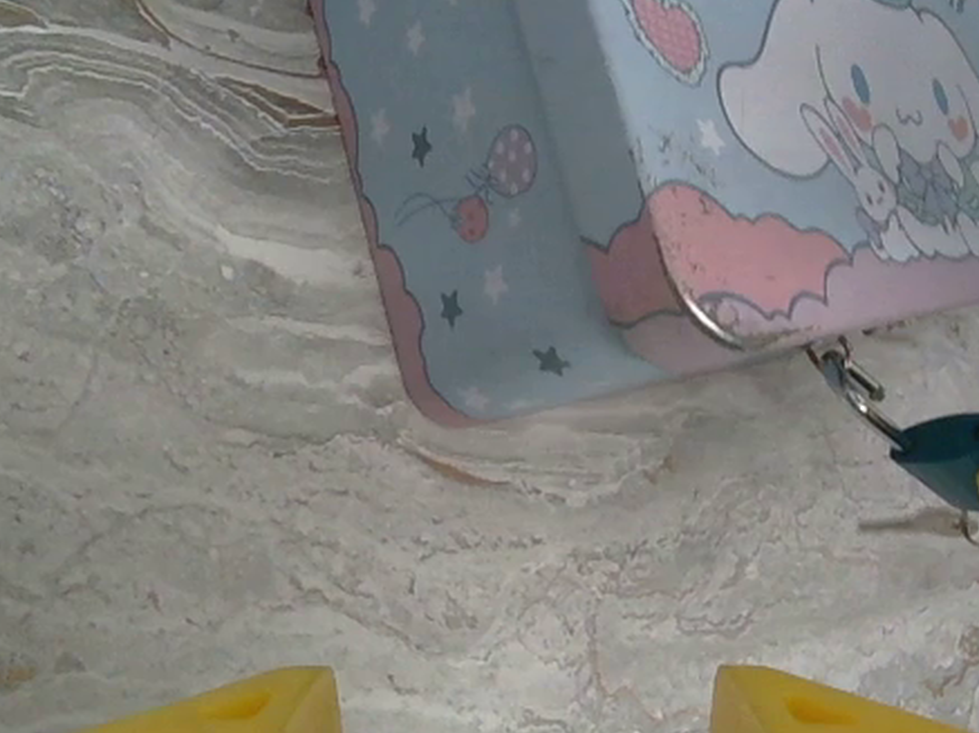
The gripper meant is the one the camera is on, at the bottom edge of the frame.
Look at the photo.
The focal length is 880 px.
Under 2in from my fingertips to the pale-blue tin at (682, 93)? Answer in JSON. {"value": false}
